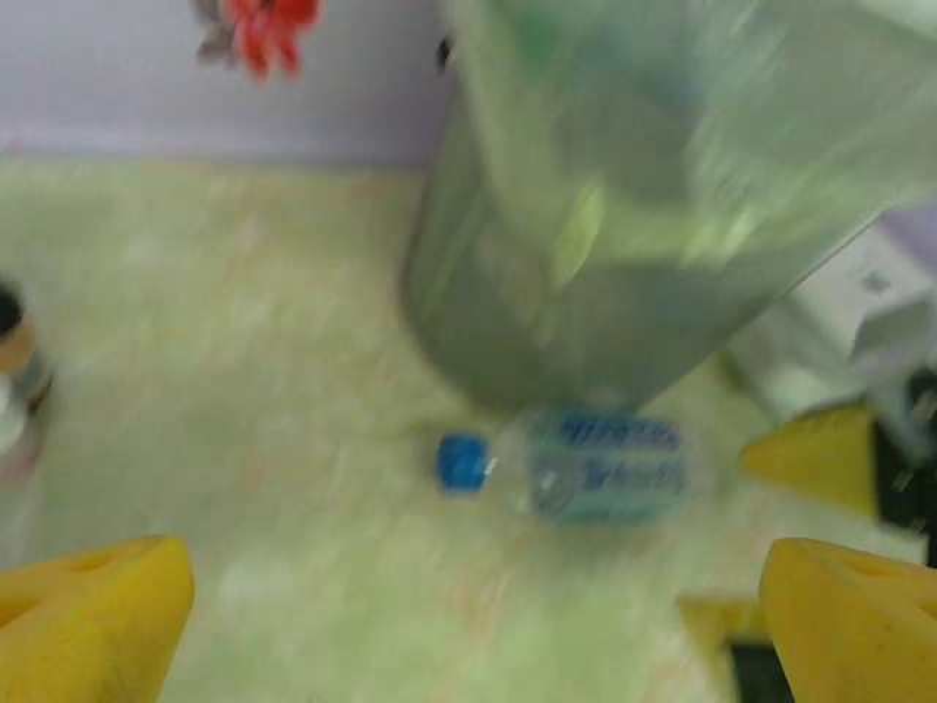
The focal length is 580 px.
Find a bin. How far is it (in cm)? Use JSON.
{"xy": [586, 264], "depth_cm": 25.0}
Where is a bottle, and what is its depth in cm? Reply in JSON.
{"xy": [600, 466], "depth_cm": 31.1}
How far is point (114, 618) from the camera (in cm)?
7.3
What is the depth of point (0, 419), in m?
0.234
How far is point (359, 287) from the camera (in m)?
0.408
